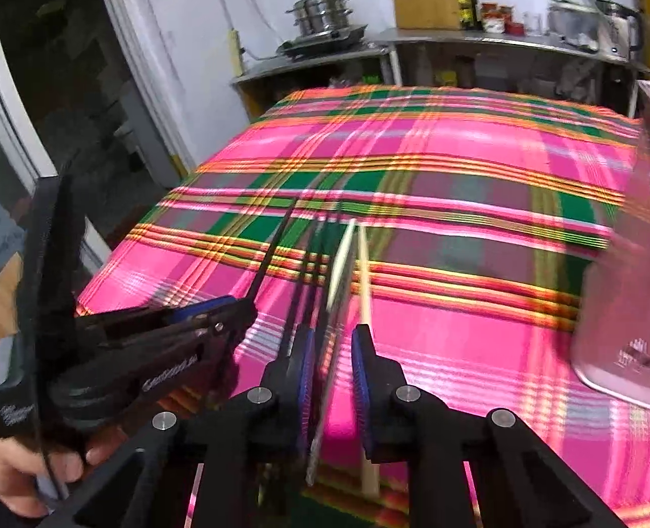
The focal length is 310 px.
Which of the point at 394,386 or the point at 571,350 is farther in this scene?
the point at 571,350

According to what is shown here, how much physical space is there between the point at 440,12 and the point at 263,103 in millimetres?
973

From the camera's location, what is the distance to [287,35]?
1.352 m

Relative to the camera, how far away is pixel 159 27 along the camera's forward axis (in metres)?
0.818

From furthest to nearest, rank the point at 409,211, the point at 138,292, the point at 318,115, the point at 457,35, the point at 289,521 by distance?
the point at 457,35, the point at 318,115, the point at 138,292, the point at 409,211, the point at 289,521

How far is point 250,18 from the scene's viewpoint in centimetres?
116.1

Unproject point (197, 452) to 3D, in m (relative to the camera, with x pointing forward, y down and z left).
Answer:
(0.063, 0.047, 0.032)

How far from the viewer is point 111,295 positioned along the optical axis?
279 millimetres

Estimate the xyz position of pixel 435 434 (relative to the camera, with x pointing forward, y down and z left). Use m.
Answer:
(0.061, 0.040, -0.025)

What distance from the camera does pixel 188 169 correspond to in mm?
1307

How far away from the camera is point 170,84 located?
38.89 inches

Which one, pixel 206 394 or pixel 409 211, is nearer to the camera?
pixel 206 394

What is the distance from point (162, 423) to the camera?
6.4 centimetres

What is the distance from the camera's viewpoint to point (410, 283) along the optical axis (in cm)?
20.0

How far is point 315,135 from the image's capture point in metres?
0.402

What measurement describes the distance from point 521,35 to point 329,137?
4.061 ft

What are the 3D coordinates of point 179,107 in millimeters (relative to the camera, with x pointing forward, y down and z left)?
(1066, -641, 601)

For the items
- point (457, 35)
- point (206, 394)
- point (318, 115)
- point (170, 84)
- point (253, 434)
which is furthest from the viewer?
point (170, 84)

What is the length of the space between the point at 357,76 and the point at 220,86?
1.977 ft

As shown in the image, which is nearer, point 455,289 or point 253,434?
point 253,434

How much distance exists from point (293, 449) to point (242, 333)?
14.3 cm

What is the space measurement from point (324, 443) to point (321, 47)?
1.302 m

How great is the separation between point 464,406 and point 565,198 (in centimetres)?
20.5
